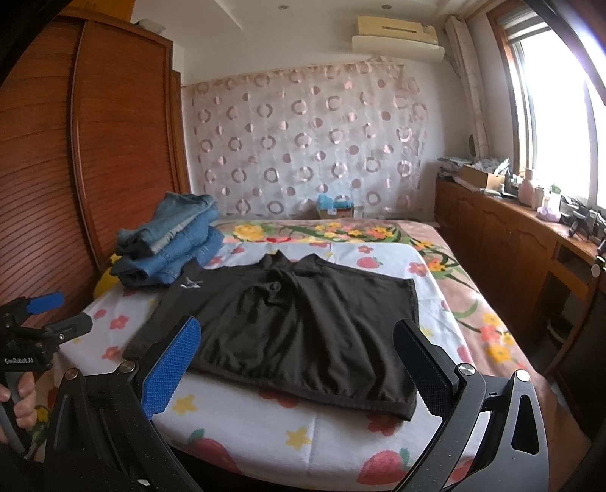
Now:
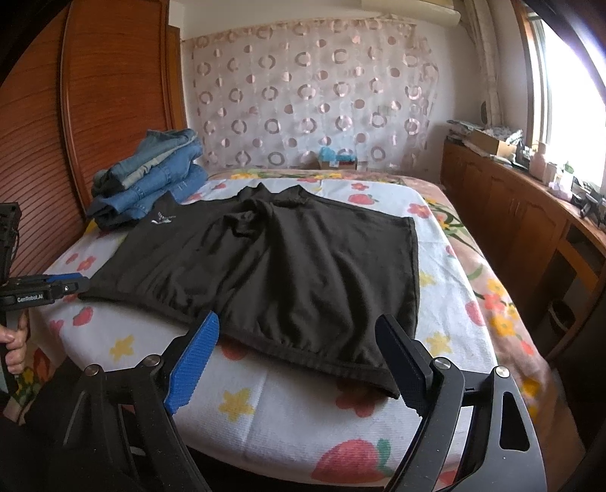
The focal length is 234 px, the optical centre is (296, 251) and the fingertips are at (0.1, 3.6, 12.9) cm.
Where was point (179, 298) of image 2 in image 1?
[232, 361]
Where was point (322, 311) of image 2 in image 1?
[351, 366]
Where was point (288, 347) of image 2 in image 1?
[330, 394]
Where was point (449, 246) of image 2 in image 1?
[443, 299]
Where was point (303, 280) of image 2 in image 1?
[333, 343]
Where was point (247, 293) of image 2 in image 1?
[292, 357]
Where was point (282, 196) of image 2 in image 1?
[301, 265]
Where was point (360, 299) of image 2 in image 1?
[378, 355]
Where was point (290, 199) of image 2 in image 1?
[308, 268]
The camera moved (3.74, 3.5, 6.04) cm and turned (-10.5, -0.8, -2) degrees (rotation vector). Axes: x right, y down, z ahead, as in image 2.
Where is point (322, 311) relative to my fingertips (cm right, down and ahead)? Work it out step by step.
Match in image 1: (351, 366)
Lens distortion: too large to triangulate
Depth by eye ≈ 18.1 cm
Right of the camera ≈ 2.0 cm
Down from the camera ≈ 4.8 cm
From the fingertips = (right, down, depth) - fingertips = (2.0, 4.8, 18.1) - (0.1, 3.6, 12.9) = (1.9, 1.2, 5.2) cm
Is that point where the fingertips would close? no
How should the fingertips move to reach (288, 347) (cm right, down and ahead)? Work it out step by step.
Match in image 1: (330, 394)
Lens distortion: too large to triangulate
Depth by eye ≈ 15.4 cm
Right of the camera ≈ -0.6 cm
Down from the camera ≈ 6.8 cm
From the fingertips = (right, down, depth) - fingertips = (-0.6, 6.8, 15.4) - (0.1, 3.6, 12.9) = (-0.7, 3.2, 2.5) cm
Is that point where the fingertips would close? no
